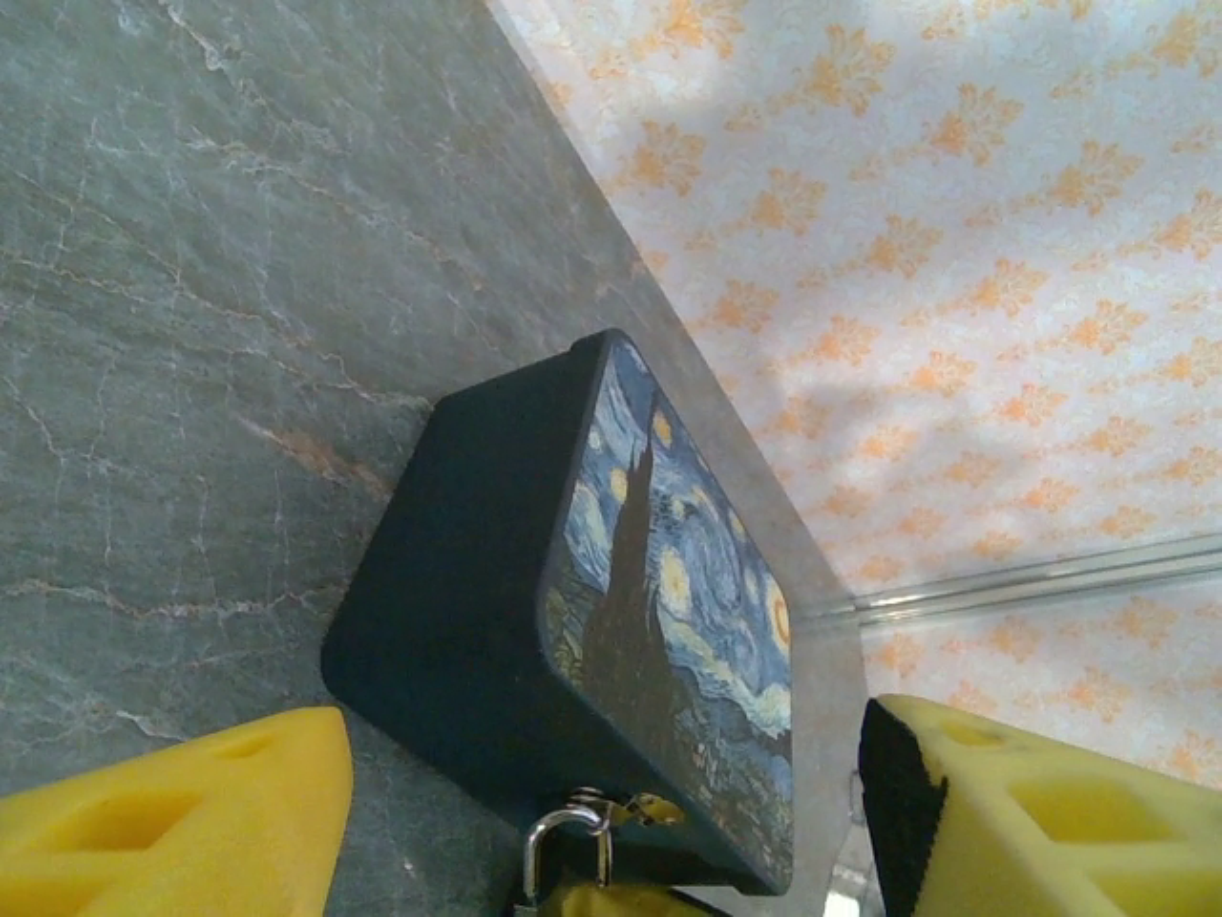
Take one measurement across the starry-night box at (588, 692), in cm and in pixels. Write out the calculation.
Actual size ≈ 14.2 cm
Edges: (521, 827), (704, 461)
Size in pixels = sqrt((704 - 521)^2 + (827 - 461)^2) = 409 px
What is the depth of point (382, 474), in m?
0.245
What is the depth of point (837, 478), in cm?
75.9
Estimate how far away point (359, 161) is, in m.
0.275
